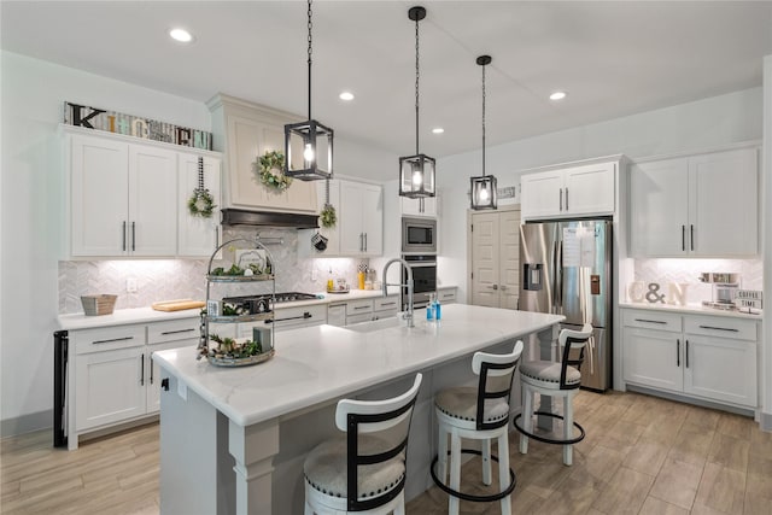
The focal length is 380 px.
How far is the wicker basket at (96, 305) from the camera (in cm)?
318.4
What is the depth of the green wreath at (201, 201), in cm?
367.8
